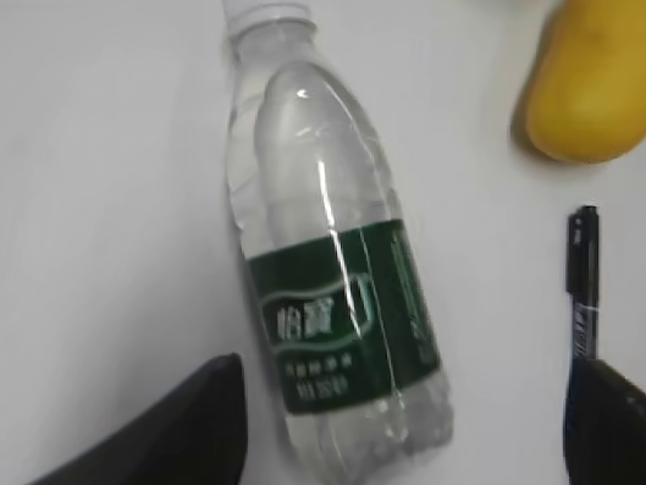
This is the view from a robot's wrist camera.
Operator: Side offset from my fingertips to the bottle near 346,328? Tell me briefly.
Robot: Something like 1.7 cm left.
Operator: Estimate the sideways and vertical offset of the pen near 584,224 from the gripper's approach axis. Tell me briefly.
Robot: Shift 8.9 cm right and 2.0 cm down.
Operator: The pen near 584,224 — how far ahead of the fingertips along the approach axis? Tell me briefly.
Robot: That'd be 17.3 cm.
